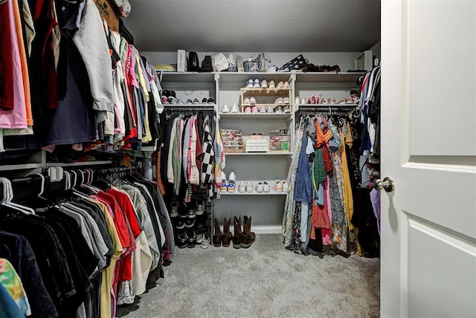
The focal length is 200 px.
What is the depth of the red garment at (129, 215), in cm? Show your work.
Edge pixels: (113, 188), (140, 233)
True span parallel to the image plane: about 32.6 cm
Span in the image = sqrt((140 - 113)^2 + (233 - 188)^2) = 52 px
Distance = focal length * true span / span in the image = 200 * 32.6 / 52 = 125.4 cm
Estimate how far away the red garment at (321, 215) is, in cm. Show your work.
Edge pixels: (321, 204), (321, 228)
True span parallel to the image plane: about 23.7 cm
Span in the image = 228 - 204 = 24 px
Distance = focal length * true span / span in the image = 200 * 23.7 / 24 = 197.5 cm
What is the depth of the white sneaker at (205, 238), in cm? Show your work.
Edge pixels: (207, 231), (205, 248)
True span parallel to the image plane: about 19.5 cm
Span in the image = sqrt((207 - 205)^2 + (248 - 231)^2) = 17 px
Distance = focal length * true span / span in the image = 200 * 19.5 / 17 = 229.4 cm
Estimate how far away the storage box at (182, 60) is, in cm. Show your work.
Edge pixels: (181, 49), (181, 72)
True span parallel to the image plane: about 25.0 cm
Span in the image = 72 - 49 = 23 px
Distance = focal length * true span / span in the image = 200 * 25.0 / 23 = 217.4 cm
